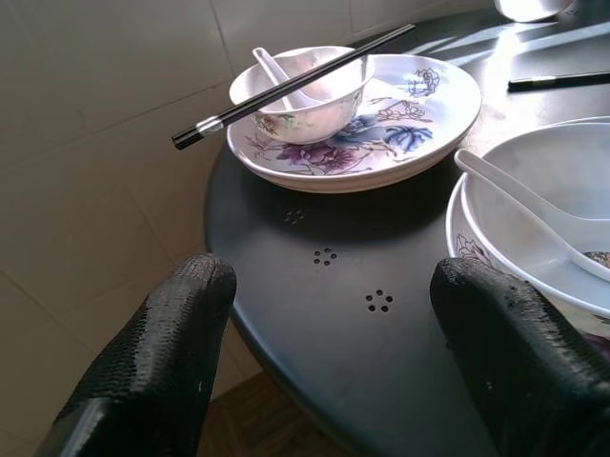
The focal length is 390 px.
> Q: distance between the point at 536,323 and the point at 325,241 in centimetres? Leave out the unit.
20.9
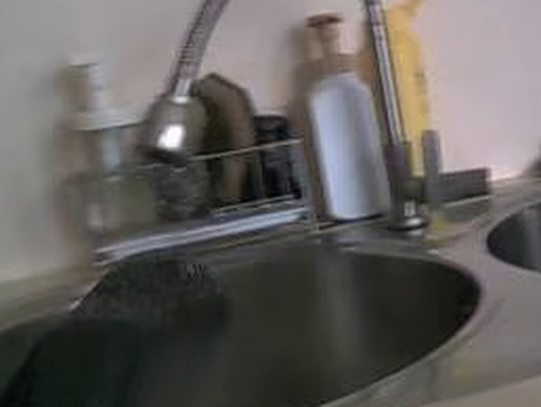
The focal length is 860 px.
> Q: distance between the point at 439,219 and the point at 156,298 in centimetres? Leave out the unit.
68.5
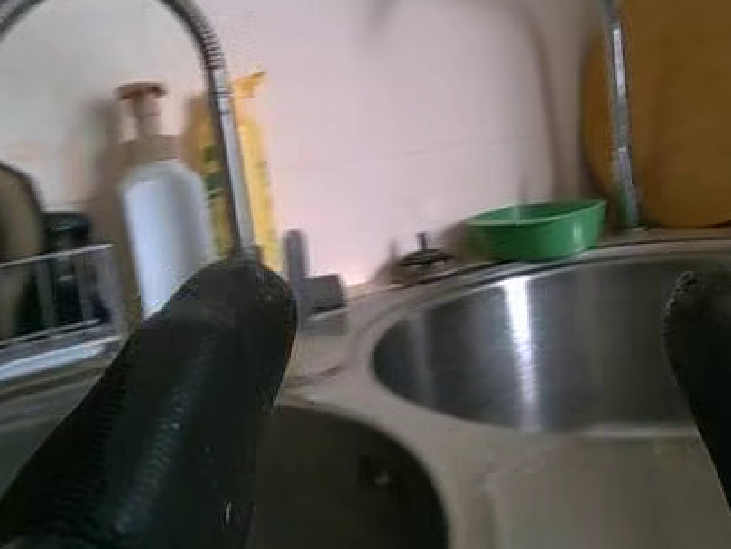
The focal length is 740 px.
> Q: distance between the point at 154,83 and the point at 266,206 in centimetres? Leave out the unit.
12.4
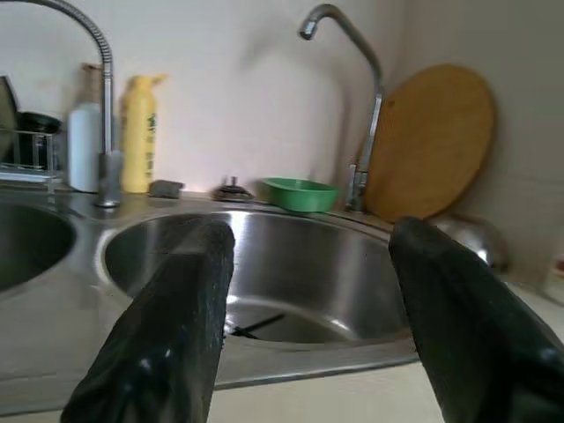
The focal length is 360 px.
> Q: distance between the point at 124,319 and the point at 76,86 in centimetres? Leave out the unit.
61.8
